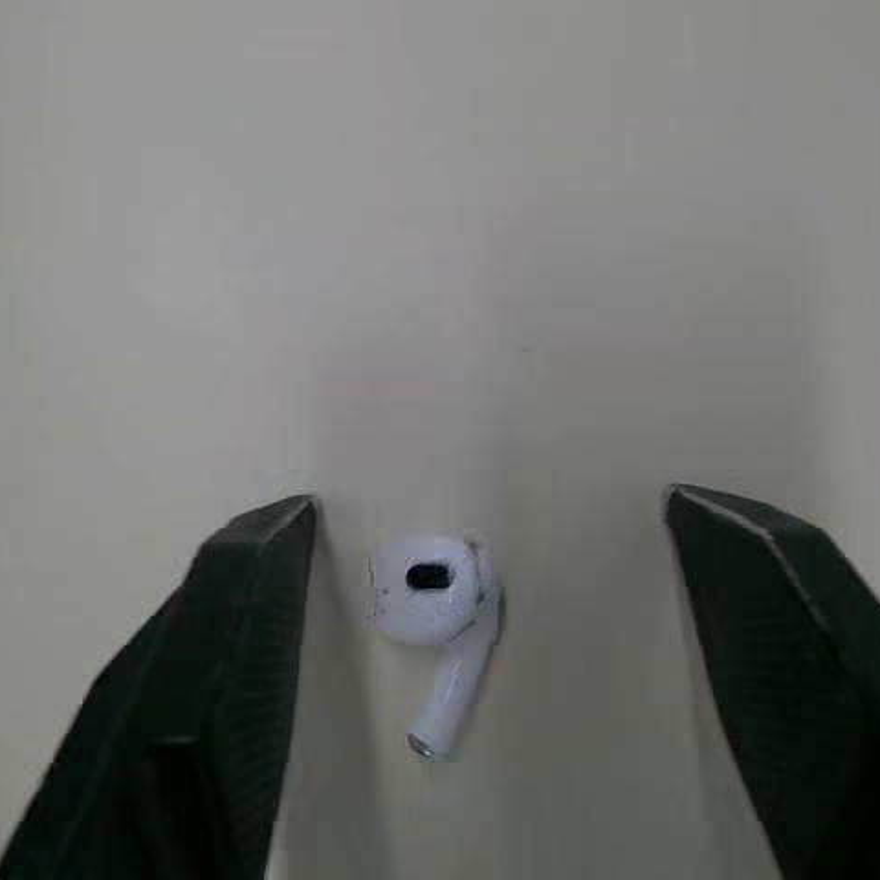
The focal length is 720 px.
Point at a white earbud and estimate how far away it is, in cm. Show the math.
Pixel: (437, 585)
Opposite edges: (437, 536), (437, 758)
Span in the image = 758 - 536 = 222 px
True span: about 3.1 cm
Distance from the camera = focal length * true span / span in the image = 720 * 3.1 / 222 = 10.1 cm
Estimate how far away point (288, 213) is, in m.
0.105
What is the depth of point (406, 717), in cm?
10.3
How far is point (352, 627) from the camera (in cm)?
10.3
